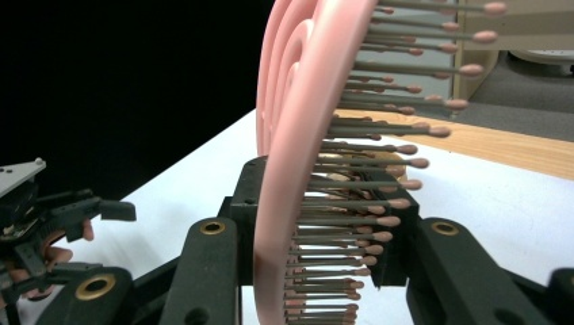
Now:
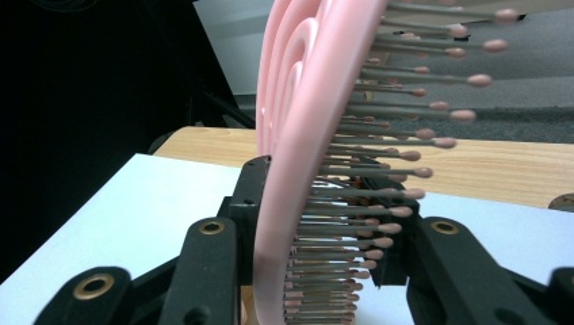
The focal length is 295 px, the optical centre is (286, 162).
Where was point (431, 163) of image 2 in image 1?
[490, 145]
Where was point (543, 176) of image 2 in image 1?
out of view
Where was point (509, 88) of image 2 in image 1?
out of view
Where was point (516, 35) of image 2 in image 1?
out of view
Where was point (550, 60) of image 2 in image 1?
out of view
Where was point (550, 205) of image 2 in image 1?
out of view
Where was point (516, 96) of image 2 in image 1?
out of view
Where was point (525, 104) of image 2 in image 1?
out of view
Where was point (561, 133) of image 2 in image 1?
out of view
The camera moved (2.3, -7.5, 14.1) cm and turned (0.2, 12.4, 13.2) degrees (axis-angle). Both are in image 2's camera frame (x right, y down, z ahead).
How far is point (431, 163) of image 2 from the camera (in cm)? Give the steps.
Match in image 1: (490, 145)
Lens distortion: small
Corrected for the turn = (490, 145) rotated by (-0.2, -12.4, -13.2) degrees = (399, 114)
Shift in y = 114 - 163 = -49 px
Pixels from centre = 114 - 162 = -48 px
Depth = (focal length * move down - pixels from centre * move ahead) / shift = (295 * (-7.5) - (-48) * 14.1) / (-49) = (-2212.5 - (-676.8)) / (-49) = -1535.7 / (-49) = 31.3 cm
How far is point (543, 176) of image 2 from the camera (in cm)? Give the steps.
Match in image 1: out of view, so can't triangulate
Depth: about 26.0 cm
